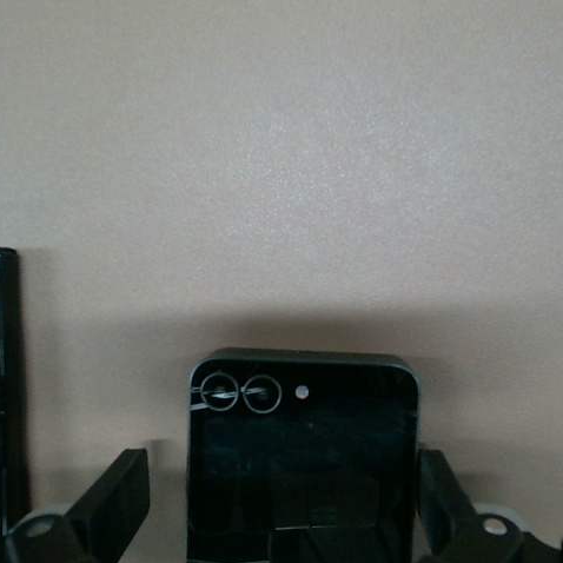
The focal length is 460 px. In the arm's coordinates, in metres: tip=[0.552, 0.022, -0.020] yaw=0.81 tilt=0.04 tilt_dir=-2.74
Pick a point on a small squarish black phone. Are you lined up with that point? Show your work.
Small squarish black phone: at (302, 472)
Going straight down, the gripper lands at: (283, 460)
Gap right in the image ≈ 0.008 m
Gap up in the image ≈ 0.009 m (measured parallel to the ground, though from here the point appears below the landing spot)
Image right, in the arm's axes = (cos(yaw), sin(yaw)) = (cos(0.81), sin(0.81)) = (0.689, 0.724)
Image up, in the arm's axes = (-sin(yaw), cos(yaw)) = (-0.724, 0.689)
Move = gap right × image right + gap up × image up = 0.008 × (0.689, 0.724) + 0.009 × (-0.724, 0.689) = (-0.001, 0.012) m
Goal = tip + move = (0.552, 0.022) + (-0.001, 0.012) = (0.551, 0.034) m
Distance to move = √((-0.001)² + 0.012²) = 0.012 m
Lined up (within 0.02 m)? 0.012 < 0.02, so yes
